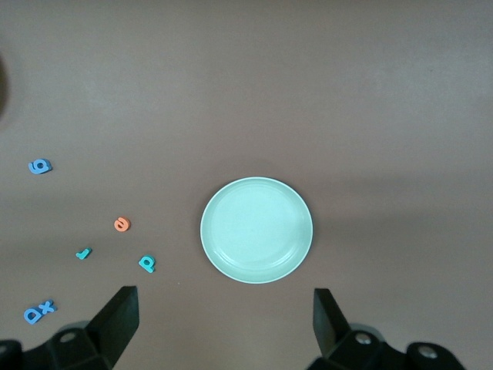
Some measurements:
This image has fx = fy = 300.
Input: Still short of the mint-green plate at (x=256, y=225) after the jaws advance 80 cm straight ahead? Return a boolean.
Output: false
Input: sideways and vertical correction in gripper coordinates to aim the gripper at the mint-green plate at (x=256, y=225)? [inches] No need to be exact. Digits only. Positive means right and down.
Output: (1, 2)
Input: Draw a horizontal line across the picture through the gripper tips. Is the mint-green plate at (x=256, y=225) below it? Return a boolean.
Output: false
